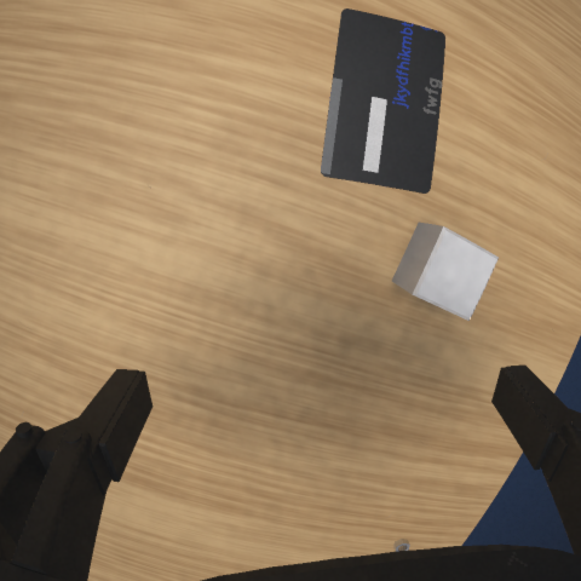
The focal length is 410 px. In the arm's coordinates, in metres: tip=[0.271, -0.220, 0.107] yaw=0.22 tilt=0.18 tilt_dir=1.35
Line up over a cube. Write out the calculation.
Cube: at (444, 269)
Where the gripper would land: (302, 317)
Offset right in the image ~ 0.057 m
Offset up in the image ~ 0.028 m
Image right, in the arm's axes = (cos(yaw), sin(yaw)) = (cos(0.22), sin(0.22)) = (0.976, 0.218)
Image up, in the arm's axes = (-sin(yaw), cos(yaw)) = (-0.218, 0.976)
Move = offset right * image right + offset up * image up = 0.057 * (0.976, 0.218) + 0.028 * (-0.218, 0.976) = (0.050, 0.040) m
Target = tip + move = (0.271, -0.220) + (0.050, 0.040) = (0.321, -0.180) m
Distance to move = sqrt(0.050**2 + 0.040**2) = 0.064 m
Lined up before the move (within 0.02 m)? 0.064 >= 0.02, so no
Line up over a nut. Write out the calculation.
Nut: at (402, 545)
Where the gripper would land: (302, 317)
Offset right in the image ~ 0.067 m
Offset up in the image ~ -0.162 m
Image right, in the arm's axes = (cos(yaw), sin(yaw)) = (cos(0.22), sin(0.22)) = (0.976, 0.218)
Image up, in the arm's axes = (-sin(yaw), cos(yaw)) = (-0.218, 0.976)
Move = offset right * image right + offset up * image up = 0.067 * (0.976, 0.218) + (-0.162) * (-0.218, 0.976) = (0.101, -0.144) m
Target = tip + move = (0.271, -0.220) + (0.101, -0.144) = (0.372, -0.364) m
Distance to move = sqrt(0.101**2 + (-0.144)**2) = 0.176 m
Lined up before the move (within 0.02 m)? 0.176 >= 0.02, so no
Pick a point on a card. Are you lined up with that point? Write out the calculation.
Card: at (384, 102)
Where the gripper would land: (302, 317)
Offset right in the image ~ 0.037 m
Offset up in the image ~ 0.102 m
Image right, in the arm's axes = (cos(yaw), sin(yaw)) = (cos(0.22), sin(0.22)) = (0.976, 0.218)
Image up, in the arm's axes = (-sin(yaw), cos(yaw)) = (-0.218, 0.976)
Move = offset right * image right + offset up * image up = 0.037 * (0.976, 0.218) + 0.102 * (-0.218, 0.976) = (0.014, 0.108) m
Target = tip + move = (0.271, -0.220) + (0.014, 0.108) = (0.285, -0.112) m
Distance to move = sqrt(0.014**2 + 0.108**2) = 0.109 m
Lined up (within 0.02 m)? 0.109 >= 0.02, so no
